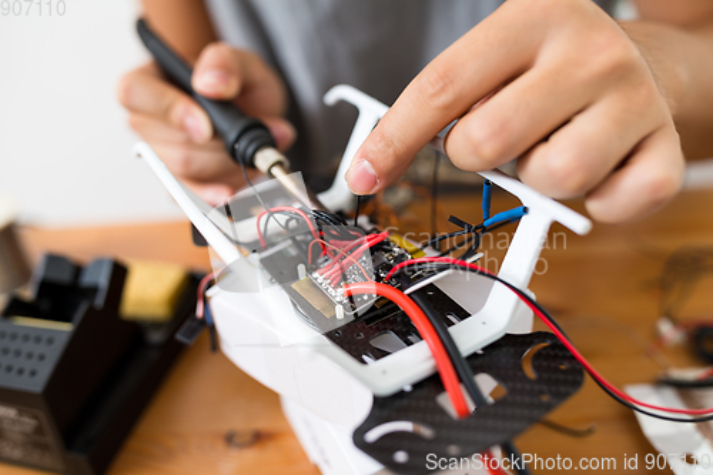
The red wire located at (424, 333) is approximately 0.5cm in width.
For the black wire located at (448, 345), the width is 0.4cm.
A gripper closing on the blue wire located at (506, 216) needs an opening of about 0.4cm.
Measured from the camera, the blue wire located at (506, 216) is 20.8cm away.
